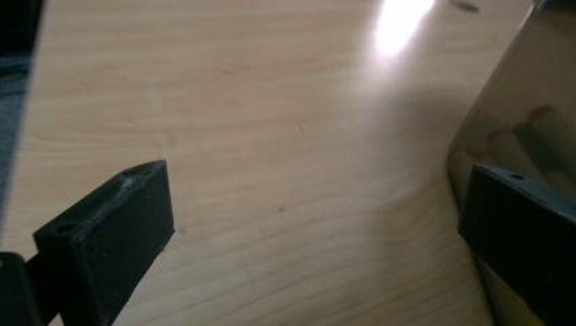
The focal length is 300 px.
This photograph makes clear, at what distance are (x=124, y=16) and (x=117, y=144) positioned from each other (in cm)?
18.4

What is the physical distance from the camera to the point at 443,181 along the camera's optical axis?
20.5 centimetres

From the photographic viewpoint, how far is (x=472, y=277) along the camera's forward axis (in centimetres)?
16.0

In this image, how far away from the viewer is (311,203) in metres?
0.179

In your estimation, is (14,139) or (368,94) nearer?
(14,139)

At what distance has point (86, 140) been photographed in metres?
0.191

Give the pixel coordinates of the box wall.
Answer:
[522, 122]

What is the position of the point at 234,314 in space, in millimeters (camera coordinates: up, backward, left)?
(-69, -135, 25)

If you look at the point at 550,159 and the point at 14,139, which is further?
the point at 14,139

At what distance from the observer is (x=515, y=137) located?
0.532ft

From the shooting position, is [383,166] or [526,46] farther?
[383,166]

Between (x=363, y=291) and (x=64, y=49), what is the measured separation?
0.301 metres

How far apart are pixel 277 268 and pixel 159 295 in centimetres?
5.7

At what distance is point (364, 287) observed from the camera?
149 millimetres

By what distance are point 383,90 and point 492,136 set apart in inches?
4.43

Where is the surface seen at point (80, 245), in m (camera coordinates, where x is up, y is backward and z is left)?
(-0.015, -0.054, 0.038)

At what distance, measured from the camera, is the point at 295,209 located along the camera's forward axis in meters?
0.174

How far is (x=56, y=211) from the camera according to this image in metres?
0.157
